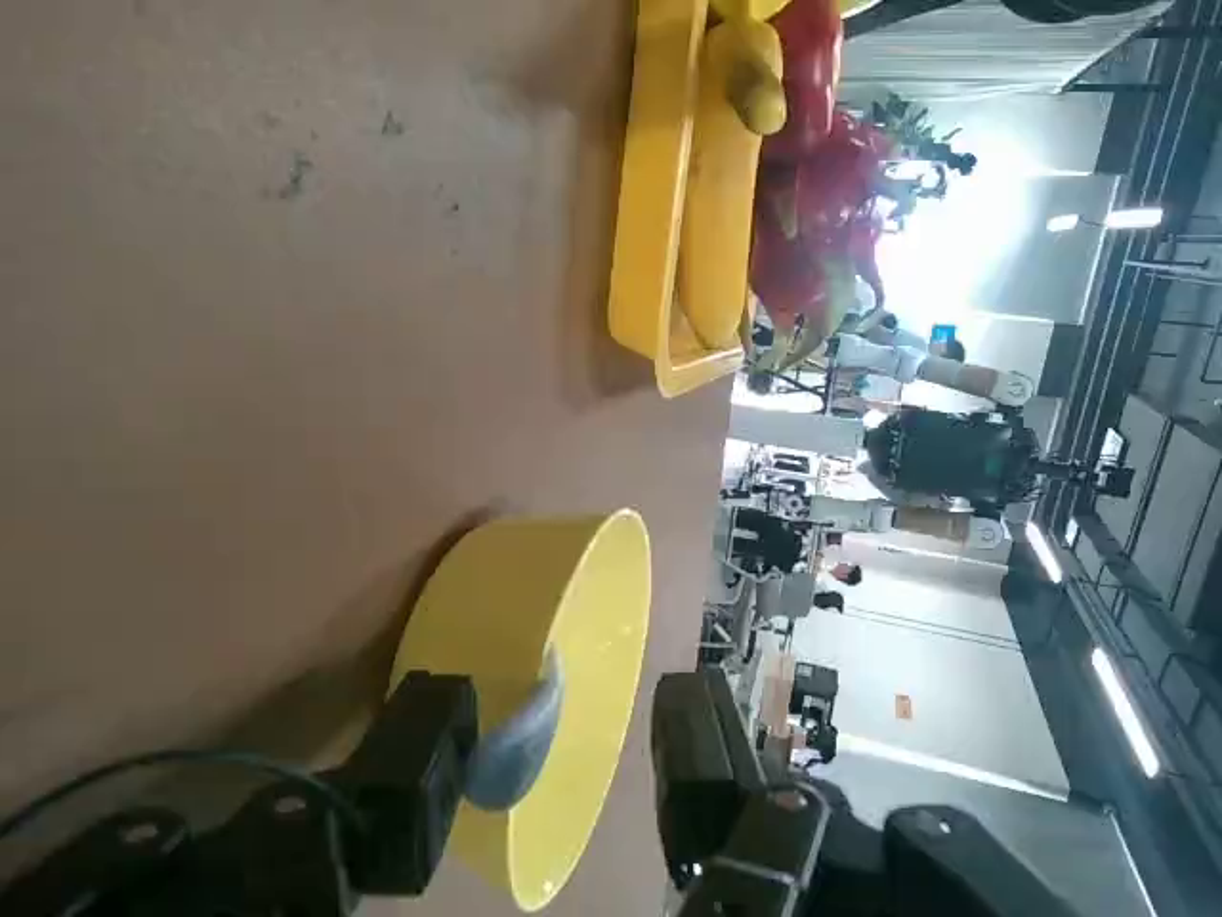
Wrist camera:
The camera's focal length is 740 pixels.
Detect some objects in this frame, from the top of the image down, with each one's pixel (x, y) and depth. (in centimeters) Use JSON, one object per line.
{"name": "red bell pepper", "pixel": [810, 31], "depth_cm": 32.9}
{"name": "yellow banana", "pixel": [739, 90], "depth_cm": 25.6}
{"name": "yellow bowl", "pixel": [491, 612], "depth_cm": 18.8}

